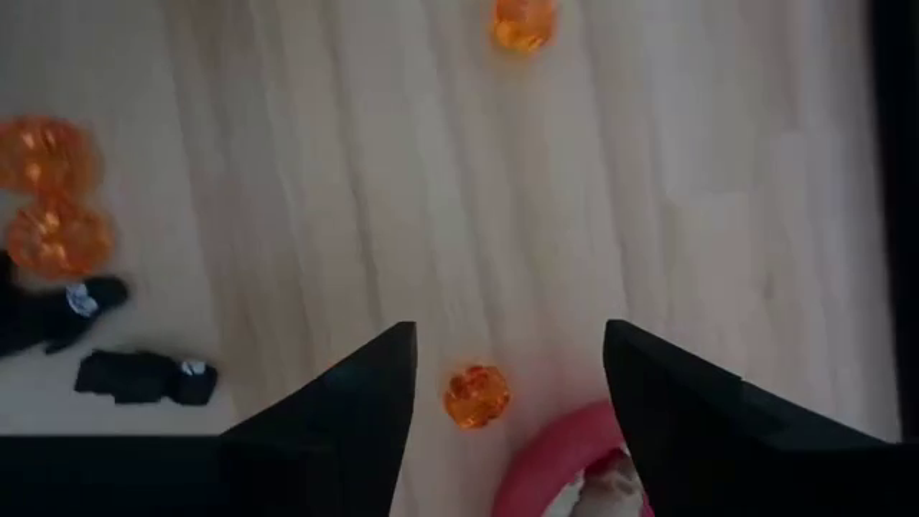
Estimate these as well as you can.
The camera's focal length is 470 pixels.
How much must you move, and which ways, to put your fingers on the orange pumpkin bead seen at x=46, y=148? Roughly is fine. Reply in plain English.

To touch the orange pumpkin bead seen at x=46, y=148, the robot must shift its gripper 13 centimeters left, 4 centimeters up and 4 centimeters forward.

